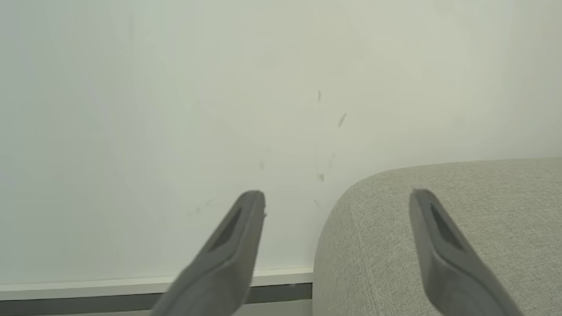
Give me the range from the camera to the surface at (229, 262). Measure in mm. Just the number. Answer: 88
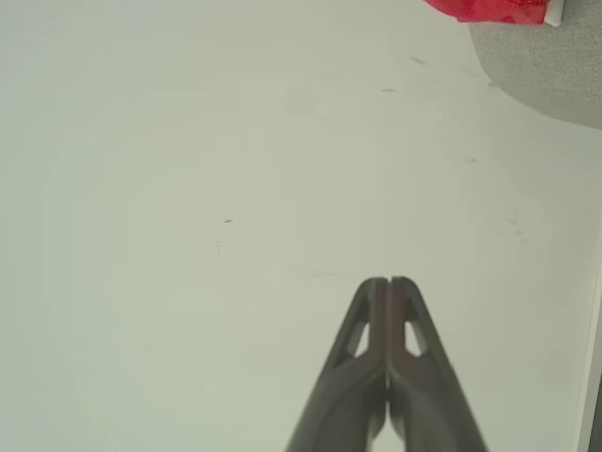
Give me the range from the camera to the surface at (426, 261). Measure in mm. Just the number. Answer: 659
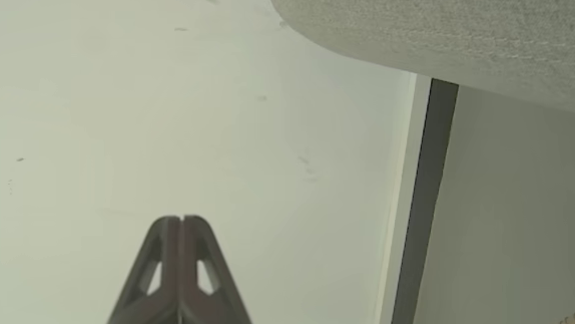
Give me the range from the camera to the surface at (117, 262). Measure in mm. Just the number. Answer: 654
